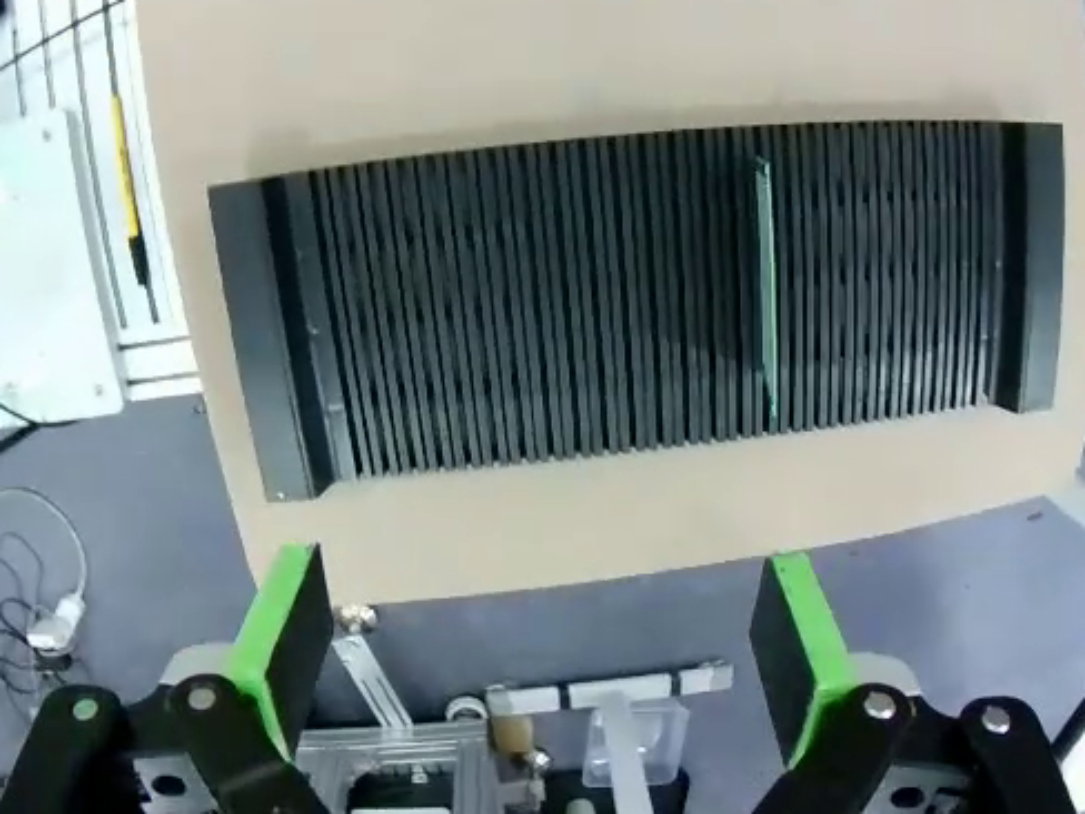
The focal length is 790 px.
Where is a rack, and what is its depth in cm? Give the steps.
Pixel: (488, 328)
Edge pixels: (630, 134), (669, 447)
Span in pixels = sqrt((669 - 630)^2 + (447 - 134)^2) = 315 px
True span ≈ 17.7 cm
Depth = focal length * true span / span in pixels = 790 * 17.7 / 315 = 44.4 cm
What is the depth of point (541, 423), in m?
0.445
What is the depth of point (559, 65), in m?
0.413
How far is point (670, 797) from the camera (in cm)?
165.2
